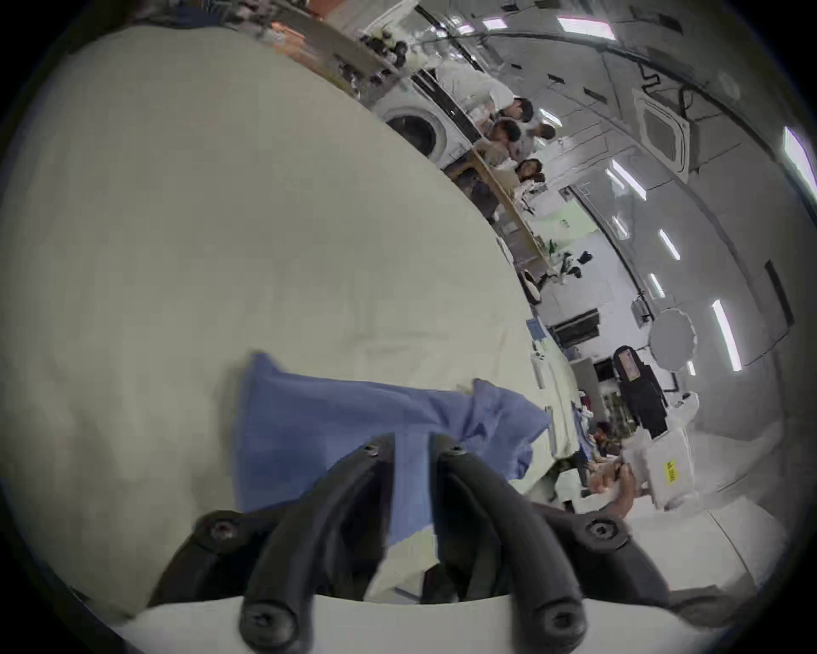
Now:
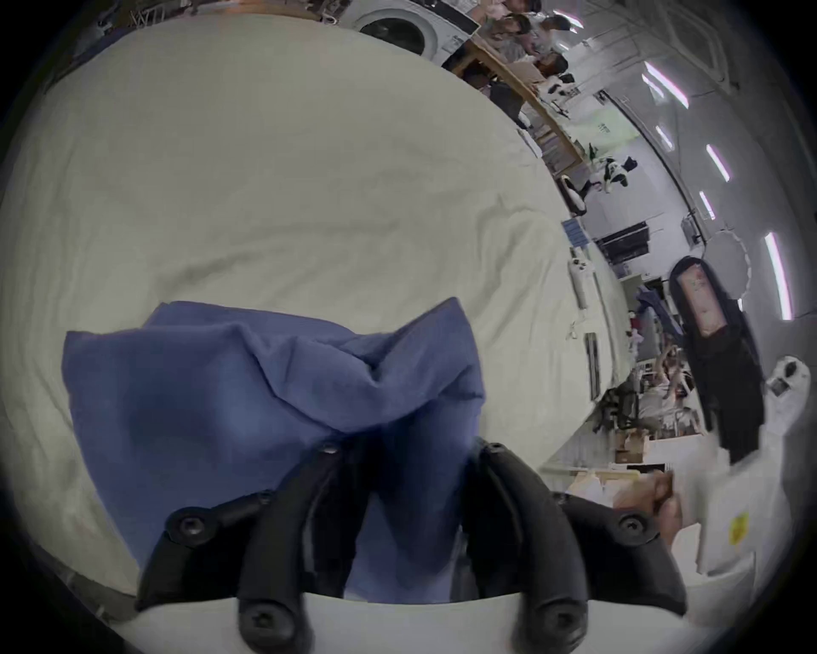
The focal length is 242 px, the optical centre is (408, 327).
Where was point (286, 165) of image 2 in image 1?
[409, 290]
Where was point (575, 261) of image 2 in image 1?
[536, 353]
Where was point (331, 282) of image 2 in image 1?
[438, 369]
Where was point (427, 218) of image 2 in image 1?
[466, 332]
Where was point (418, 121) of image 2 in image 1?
[452, 253]
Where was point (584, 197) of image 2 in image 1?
[540, 288]
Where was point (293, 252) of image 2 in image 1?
[423, 350]
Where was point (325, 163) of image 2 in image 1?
[424, 292]
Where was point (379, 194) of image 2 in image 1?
[447, 316]
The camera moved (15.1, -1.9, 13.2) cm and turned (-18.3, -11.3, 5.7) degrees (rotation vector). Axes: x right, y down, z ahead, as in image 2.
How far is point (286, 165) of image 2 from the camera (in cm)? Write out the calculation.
Match in image 1: (409, 290)
Lens distortion: too large to triangulate
Depth by eye ≈ 15.3 cm
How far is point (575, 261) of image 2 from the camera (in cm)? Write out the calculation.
Match in image 1: (536, 353)
Lens distortion: too large to triangulate
Depth by eye ≈ 49.2 cm
